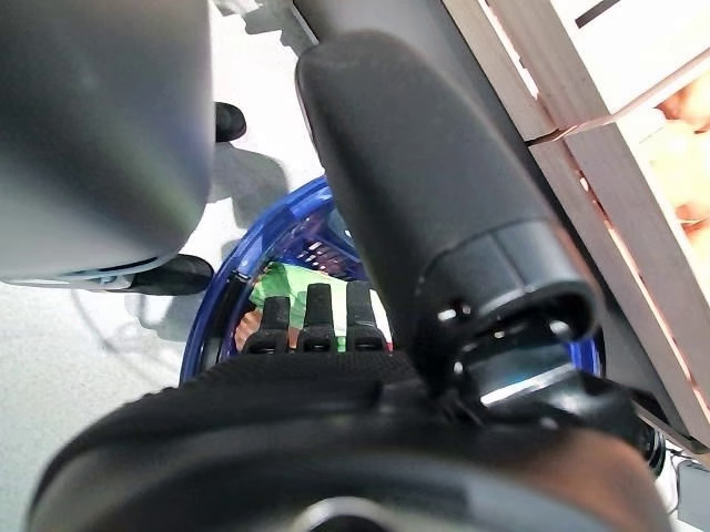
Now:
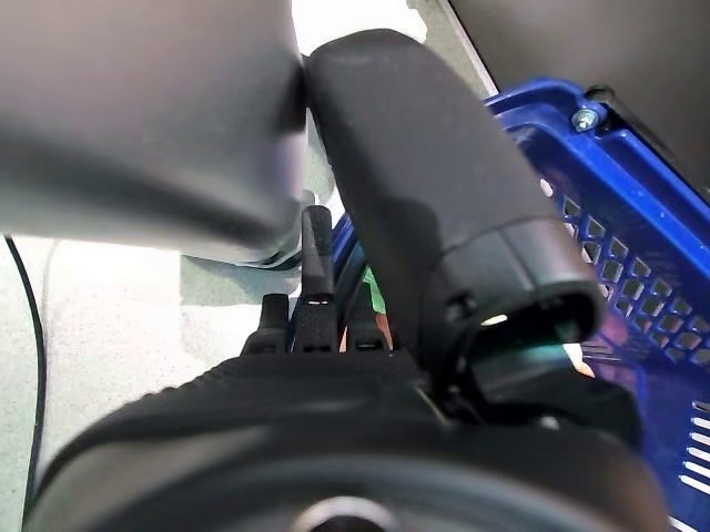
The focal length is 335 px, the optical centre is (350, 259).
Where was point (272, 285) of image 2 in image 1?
[182, 313]
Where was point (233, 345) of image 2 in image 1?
[152, 372]
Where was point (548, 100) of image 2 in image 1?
hidden
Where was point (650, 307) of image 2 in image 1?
hidden
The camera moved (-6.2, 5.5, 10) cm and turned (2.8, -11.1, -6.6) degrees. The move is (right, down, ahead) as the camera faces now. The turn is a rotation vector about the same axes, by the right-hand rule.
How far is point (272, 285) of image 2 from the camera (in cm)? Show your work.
In image 1: (182, 313)
Lens distortion: small
With the camera's turn undone = (182, 313) rotated by (-2.8, 11.1, 6.6) degrees = (250, 310)
Parallax in y = 310 − 285 = 25 px
Pixels from centre = 310 − 259 = 51 px
Depth = (focal length × move down − pixels from centre × move ahead) ÷ parallax = (335 × 5.5 − 51 × 10) ÷ 25 = (1842.5 − 510) ÷ 25 = 1332.5 ÷ 25 = 53.3 cm
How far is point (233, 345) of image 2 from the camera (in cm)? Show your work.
In image 1: (152, 372)
Lens distortion: small
With the camera's turn undone = (152, 372) rotated by (-2.8, 11.1, 6.6) degrees = (218, 361)
Parallax in y = 361 − 345 = 16 px
Pixels from centre = 361 − 259 = 102 px
Depth = (focal length × move down − pixels from centre × move ahead) ÷ parallax = (335 × 5.5 − 102 × 10) ÷ 16 = (1842.5 − 1020) ÷ 16 = 822.5 ÷ 16 = 51.4 cm
